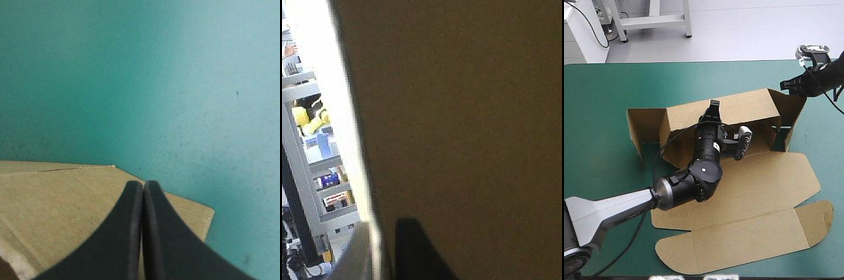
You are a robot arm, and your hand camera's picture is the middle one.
I'd like the distance from the camera to the spot at pixel <371, 254>.
[a] 5.9 centimetres
[b] 9.6 centimetres
b
Please give distance of the spot at pixel <403, 263> from the spot at pixel <400, 251>. (in centimetres)
0.5 centimetres
Distance from camera to the spot at pixel <400, 251>: does it exceed 5.6 centimetres?
[a] No
[b] Yes
b
